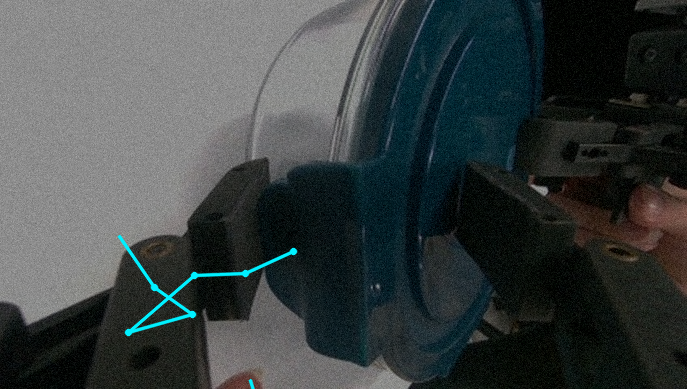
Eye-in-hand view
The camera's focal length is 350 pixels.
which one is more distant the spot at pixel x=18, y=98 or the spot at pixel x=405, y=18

The spot at pixel x=18, y=98.

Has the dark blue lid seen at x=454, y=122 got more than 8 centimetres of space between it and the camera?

Yes.

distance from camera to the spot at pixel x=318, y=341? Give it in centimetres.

9.6 centimetres.

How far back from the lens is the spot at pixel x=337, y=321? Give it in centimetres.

9.3 centimetres.

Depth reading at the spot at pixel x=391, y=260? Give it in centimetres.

9.5 centimetres.

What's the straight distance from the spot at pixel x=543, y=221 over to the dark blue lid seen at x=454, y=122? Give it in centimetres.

4.3 centimetres.

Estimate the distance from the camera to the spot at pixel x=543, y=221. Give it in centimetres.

7.6 centimetres.

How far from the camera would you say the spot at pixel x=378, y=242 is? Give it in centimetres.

8.9 centimetres.

